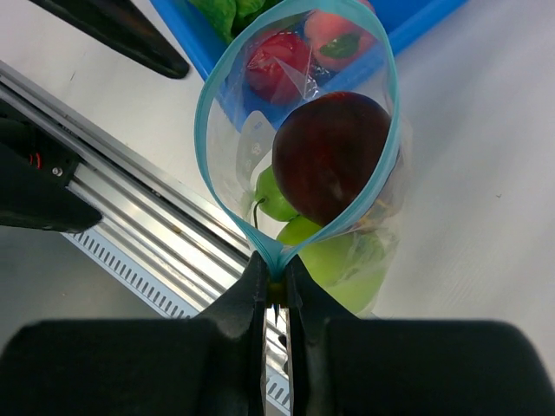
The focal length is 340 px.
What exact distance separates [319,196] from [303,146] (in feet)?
0.089

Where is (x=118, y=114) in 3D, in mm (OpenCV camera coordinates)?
(-235, -140, 486)

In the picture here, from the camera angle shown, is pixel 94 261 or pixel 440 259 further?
pixel 94 261

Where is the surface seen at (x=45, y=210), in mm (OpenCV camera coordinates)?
(-84, -1, 120)

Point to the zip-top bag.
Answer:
[247,156]

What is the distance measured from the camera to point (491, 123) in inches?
14.36

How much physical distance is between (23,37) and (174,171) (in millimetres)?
343

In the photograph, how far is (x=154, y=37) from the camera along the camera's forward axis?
3.85 inches

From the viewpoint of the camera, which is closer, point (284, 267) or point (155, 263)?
point (284, 267)

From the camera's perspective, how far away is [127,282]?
48.8 cm

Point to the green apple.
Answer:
(342, 256)

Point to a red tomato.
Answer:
[277,65]

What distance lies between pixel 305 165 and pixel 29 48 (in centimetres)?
58.6

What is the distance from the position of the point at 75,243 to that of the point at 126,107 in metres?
0.220

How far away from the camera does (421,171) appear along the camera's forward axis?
0.384m

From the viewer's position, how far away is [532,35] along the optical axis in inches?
13.88

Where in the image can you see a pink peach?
(338, 39)

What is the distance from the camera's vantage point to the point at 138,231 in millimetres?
481

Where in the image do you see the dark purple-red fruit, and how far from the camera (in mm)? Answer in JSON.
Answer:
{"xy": [334, 156], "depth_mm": 168}

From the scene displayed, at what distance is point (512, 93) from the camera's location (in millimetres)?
359

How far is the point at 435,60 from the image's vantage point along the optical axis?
1.238ft

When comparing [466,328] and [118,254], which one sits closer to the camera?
[466,328]
